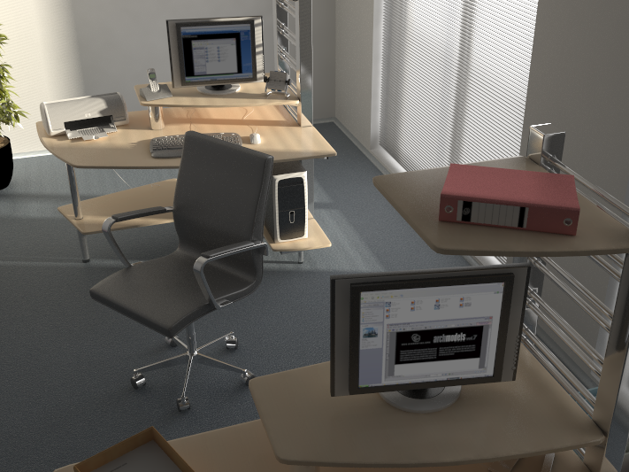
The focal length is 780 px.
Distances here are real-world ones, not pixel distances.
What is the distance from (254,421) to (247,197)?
123 centimetres

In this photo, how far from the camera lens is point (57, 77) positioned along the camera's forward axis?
18.9ft

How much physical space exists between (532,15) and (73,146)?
95.7 inches

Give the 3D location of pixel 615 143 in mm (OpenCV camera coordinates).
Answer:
(1228, -379, 3127)

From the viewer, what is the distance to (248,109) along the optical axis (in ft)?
15.4

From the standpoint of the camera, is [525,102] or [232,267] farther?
[525,102]

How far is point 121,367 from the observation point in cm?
375

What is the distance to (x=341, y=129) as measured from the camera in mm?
6391

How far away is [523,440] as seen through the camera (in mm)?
2035

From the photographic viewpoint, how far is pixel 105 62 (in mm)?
5810

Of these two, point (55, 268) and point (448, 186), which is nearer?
point (448, 186)

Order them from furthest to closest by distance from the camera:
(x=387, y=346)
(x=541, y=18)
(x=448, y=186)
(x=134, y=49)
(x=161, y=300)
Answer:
1. (x=134, y=49)
2. (x=541, y=18)
3. (x=161, y=300)
4. (x=387, y=346)
5. (x=448, y=186)

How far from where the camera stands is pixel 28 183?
5.53 m

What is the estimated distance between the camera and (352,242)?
477 cm

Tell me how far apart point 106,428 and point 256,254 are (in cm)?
96

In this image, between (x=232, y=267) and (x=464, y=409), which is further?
(x=232, y=267)

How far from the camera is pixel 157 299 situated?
3.26 m

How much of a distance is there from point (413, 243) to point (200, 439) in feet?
8.81

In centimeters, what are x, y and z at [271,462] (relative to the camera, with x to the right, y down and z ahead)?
(-12, 63, 220)

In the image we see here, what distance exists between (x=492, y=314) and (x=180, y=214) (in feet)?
6.24

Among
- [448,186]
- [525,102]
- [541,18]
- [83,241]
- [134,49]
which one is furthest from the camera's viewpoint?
[134,49]

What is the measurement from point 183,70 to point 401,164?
181cm

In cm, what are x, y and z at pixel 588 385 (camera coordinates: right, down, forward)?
(126, 69, 355)
